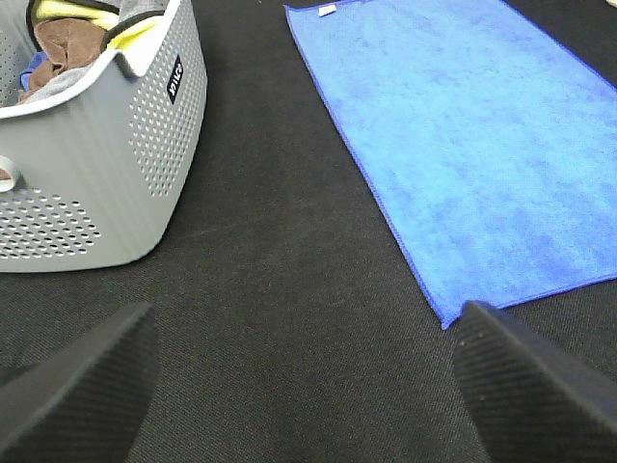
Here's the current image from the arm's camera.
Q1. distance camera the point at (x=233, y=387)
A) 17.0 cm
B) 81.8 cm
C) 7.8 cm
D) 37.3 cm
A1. D

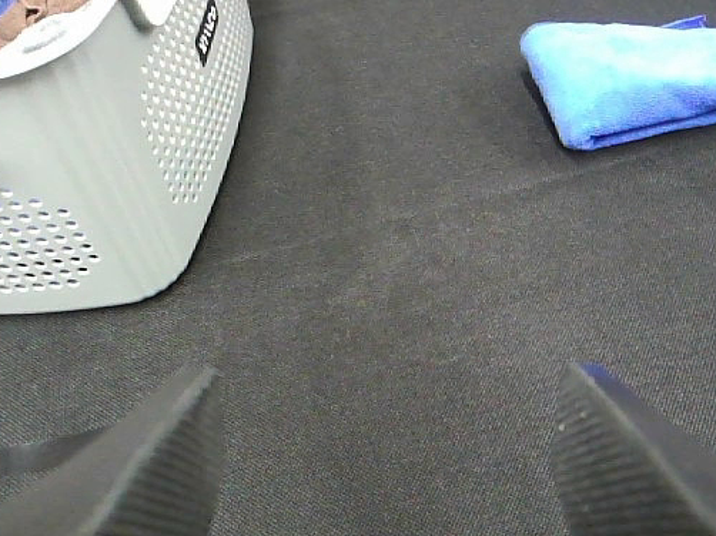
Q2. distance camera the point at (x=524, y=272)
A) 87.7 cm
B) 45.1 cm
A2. B

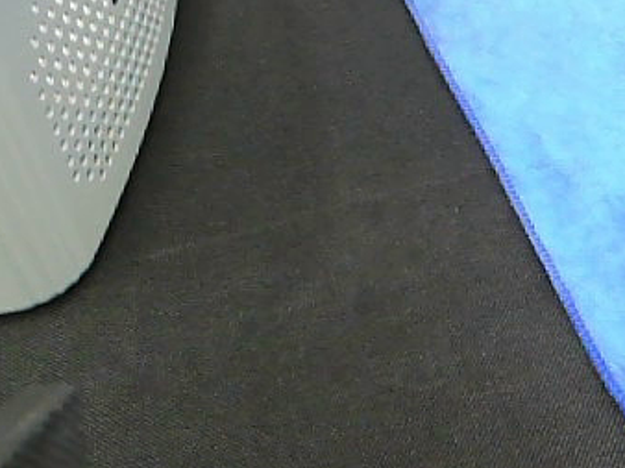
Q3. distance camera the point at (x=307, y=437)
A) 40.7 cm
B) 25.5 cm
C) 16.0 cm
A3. A

